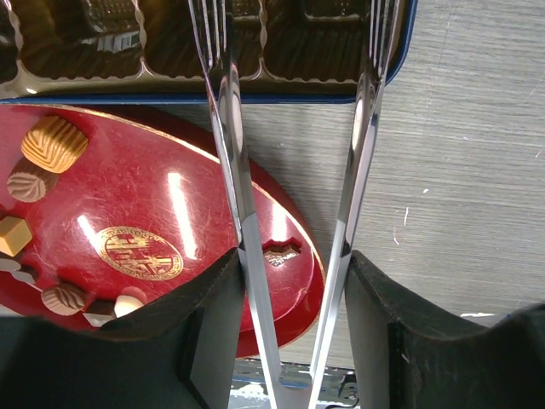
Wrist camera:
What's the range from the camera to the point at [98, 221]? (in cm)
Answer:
28.1cm
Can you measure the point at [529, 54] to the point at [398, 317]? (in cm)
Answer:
15.4cm
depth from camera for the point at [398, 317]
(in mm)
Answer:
73mm
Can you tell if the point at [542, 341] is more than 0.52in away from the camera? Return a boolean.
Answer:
true
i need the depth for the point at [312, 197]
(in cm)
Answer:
24.0cm
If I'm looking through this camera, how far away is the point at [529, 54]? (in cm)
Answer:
15.8cm
